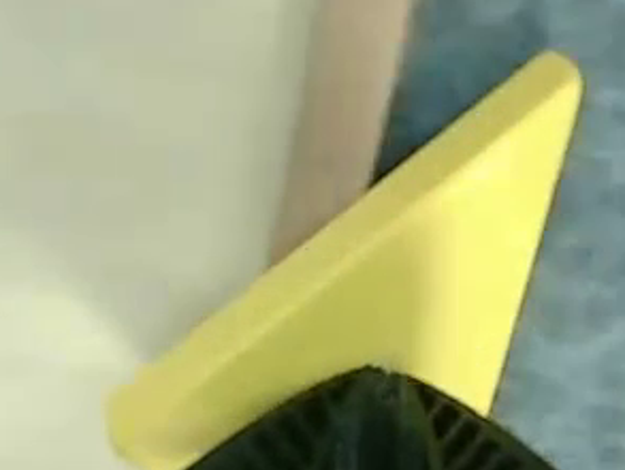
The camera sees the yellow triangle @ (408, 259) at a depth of 113 mm.
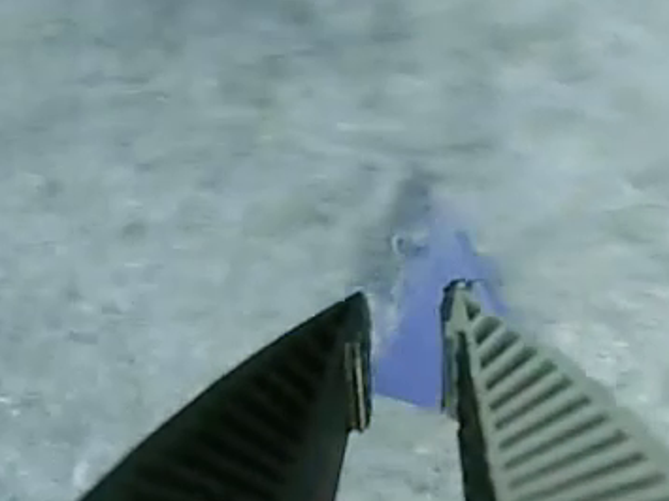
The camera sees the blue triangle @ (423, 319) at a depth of 179 mm.
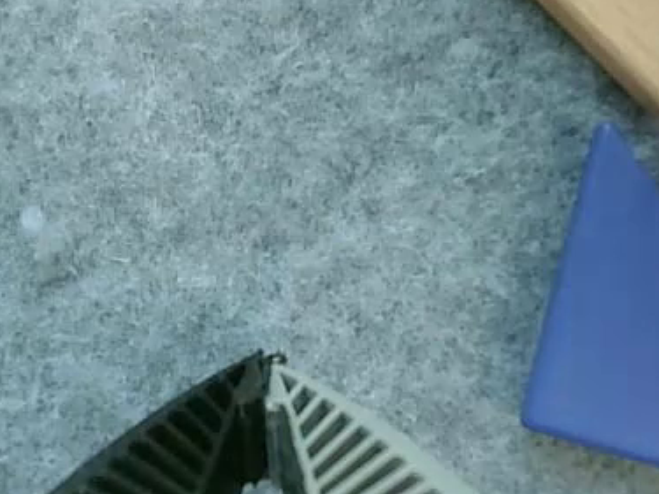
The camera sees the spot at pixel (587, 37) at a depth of 125 mm.
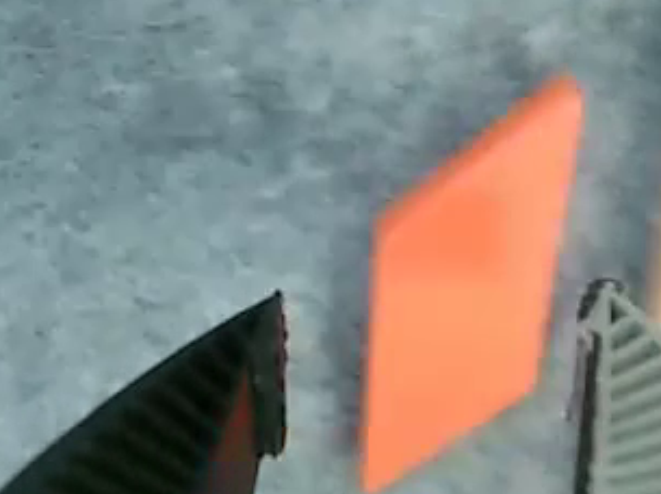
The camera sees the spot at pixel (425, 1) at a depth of 131 mm.
